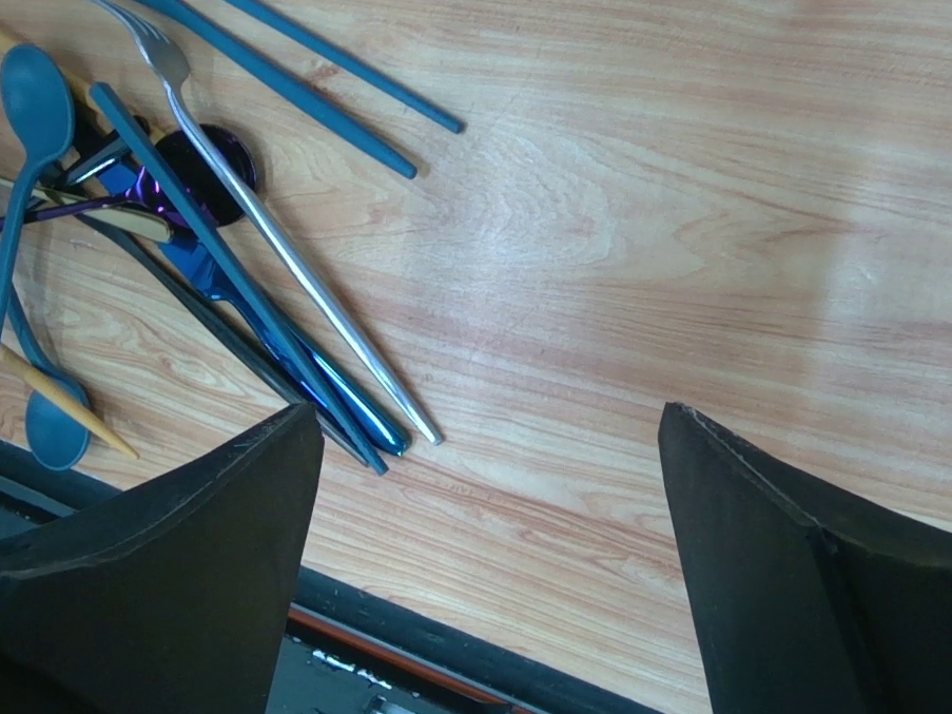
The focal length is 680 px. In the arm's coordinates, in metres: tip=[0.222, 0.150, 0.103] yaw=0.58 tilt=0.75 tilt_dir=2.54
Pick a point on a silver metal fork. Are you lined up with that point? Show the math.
Silver metal fork: at (163, 55)
Going straight down, the gripper lands at: (580, 338)
Offset right in the image ≈ -0.158 m
Offset up in the image ≈ 0.104 m
Image right, in the arm's axes = (cos(yaw), sin(yaw)) = (cos(0.58), sin(0.58)) = (0.836, 0.548)
Image up, in the arm's axes = (-sin(yaw), cos(yaw)) = (-0.548, 0.836)
Move = offset right * image right + offset up * image up = -0.158 * (0.836, 0.548) + 0.104 * (-0.548, 0.836) = (-0.189, 0.000) m
Target = tip + move = (0.222, 0.150) + (-0.189, 0.000) = (0.033, 0.150) m
Distance to move = sqrt((-0.189)^2 + 0.000^2) = 0.189 m
Lined up (within 0.02 m)? 0.189 >= 0.02, so no
